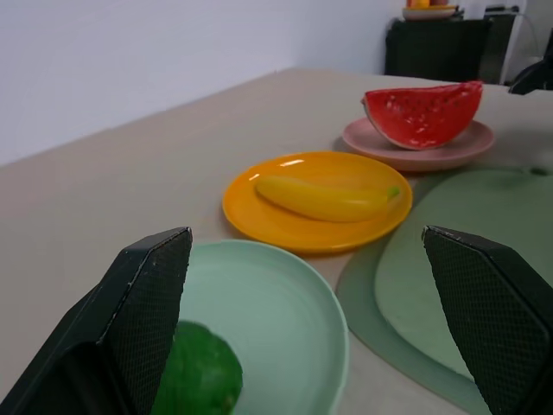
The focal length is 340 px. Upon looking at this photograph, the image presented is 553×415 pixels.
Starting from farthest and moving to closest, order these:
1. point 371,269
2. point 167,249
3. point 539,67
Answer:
point 539,67
point 371,269
point 167,249

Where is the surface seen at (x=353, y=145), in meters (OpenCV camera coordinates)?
(0.098, -0.080, 0.432)

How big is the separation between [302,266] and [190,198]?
19.1 cm

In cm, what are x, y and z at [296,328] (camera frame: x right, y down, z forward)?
(1.4, 8.0, 22.9)

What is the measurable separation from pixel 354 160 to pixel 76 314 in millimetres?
385

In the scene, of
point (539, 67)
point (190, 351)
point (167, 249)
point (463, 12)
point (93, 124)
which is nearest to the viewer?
point (167, 249)

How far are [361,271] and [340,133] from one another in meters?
0.302

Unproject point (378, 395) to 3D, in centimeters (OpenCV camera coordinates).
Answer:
(5.9, 10.8, 19.5)

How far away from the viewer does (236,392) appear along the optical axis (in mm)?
177

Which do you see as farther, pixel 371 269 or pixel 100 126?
pixel 100 126

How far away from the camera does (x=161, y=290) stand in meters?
0.077

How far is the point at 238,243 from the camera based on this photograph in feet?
0.949

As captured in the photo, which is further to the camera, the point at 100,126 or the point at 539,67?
the point at 100,126

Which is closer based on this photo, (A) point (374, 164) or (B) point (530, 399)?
(B) point (530, 399)

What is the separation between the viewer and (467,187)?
366 mm

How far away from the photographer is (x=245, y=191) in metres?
0.378

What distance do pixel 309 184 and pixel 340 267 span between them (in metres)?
0.100

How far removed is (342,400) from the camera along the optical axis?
195 millimetres

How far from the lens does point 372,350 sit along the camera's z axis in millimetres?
218

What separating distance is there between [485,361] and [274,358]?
0.160m

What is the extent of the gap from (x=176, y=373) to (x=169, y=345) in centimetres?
9.8

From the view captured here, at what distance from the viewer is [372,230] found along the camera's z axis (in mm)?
307

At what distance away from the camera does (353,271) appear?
0.909 ft
